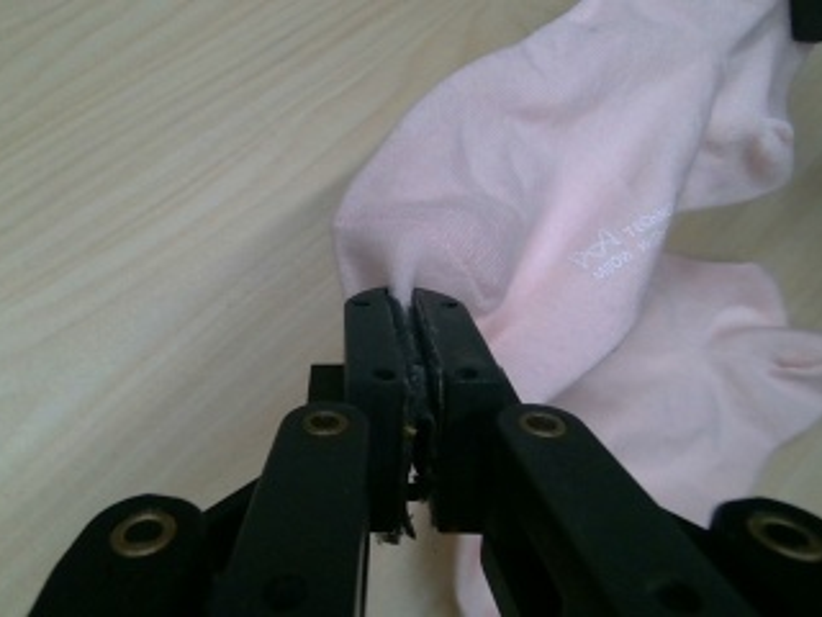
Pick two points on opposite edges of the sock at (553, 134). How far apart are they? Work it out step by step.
Physical size ≈ 5.5 cm
Edges: (481, 61), (661, 244)
Apparent size = √((661 − 481)² + (244 − 61)²) = 257 px
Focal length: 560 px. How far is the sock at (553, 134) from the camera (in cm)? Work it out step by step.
Distance = focal length × physical size / apparent size = 560 × 5.5 / 257 = 12.0 cm
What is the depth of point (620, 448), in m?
0.191
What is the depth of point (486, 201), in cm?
11.3
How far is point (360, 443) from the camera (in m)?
0.068
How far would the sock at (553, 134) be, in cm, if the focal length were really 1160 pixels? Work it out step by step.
Distance = focal length × physical size / apparent size = 1160 × 5.5 / 257 = 24.8 cm
